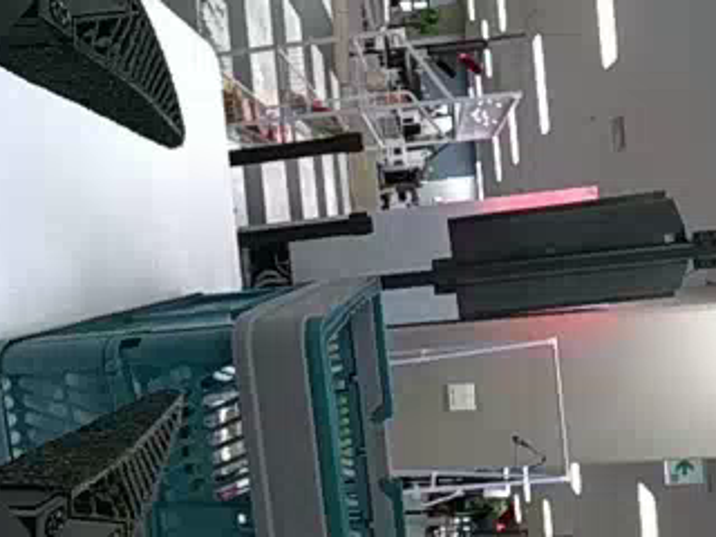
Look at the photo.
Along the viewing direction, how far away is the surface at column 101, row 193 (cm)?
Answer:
50.6 centimetres
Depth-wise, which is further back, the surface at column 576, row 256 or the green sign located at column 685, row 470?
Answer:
the green sign located at column 685, row 470
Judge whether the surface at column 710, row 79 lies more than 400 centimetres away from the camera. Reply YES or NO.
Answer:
NO
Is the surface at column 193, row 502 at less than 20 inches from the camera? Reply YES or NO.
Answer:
YES
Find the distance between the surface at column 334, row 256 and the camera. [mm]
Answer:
2377 millimetres
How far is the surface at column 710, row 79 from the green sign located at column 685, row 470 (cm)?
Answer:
239.5 centimetres
